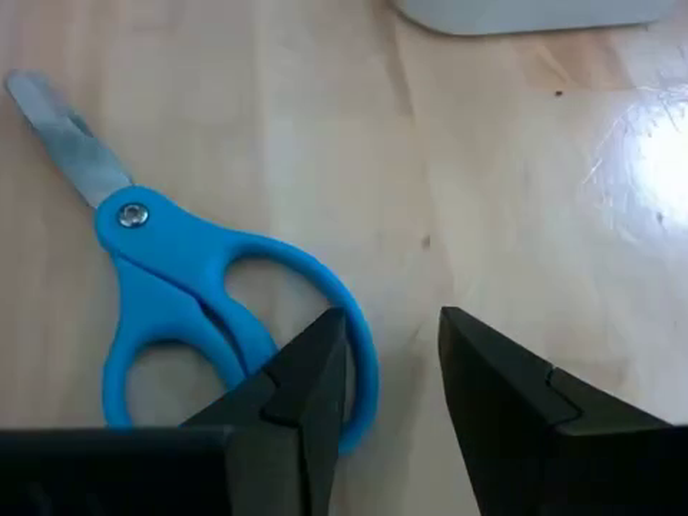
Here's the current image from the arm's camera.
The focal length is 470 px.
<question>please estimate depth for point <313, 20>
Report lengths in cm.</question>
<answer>14.9 cm</answer>
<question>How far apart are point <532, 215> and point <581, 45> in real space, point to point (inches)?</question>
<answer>3.1 in</answer>
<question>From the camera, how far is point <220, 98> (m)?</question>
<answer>0.133 m</answer>
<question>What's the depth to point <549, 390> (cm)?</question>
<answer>6.7 cm</answer>
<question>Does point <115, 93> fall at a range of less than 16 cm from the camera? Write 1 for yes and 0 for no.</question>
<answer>1</answer>
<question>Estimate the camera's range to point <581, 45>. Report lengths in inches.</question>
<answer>6.4 in</answer>
